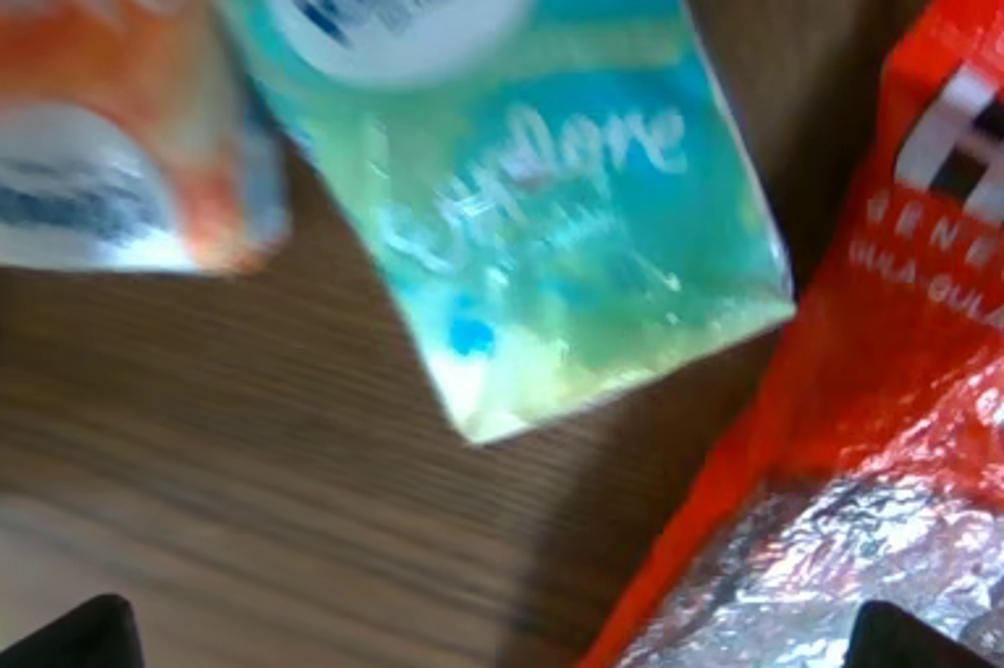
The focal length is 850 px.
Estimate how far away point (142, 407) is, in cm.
16.4
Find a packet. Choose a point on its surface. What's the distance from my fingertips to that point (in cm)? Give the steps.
Where the fingertips would meet: at (486, 644), depth ≈ 9.5 cm
Packet: at (457, 11), depth ≈ 10.7 cm
Ahead = object depth - fingertip depth = 10.7 - 9.5 = 1.2 cm
Right of the fingertips ≈ -0.4 cm
Down from the fingertips ≈ -7.5 cm
Distance = sqrt(ahead^2 + right^2 + down^2) = sqrt(1.2^2 + (-0.4)^2 + (-7.5)^2) = 7.6 cm
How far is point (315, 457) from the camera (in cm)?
16.2
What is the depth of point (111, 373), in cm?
16.2
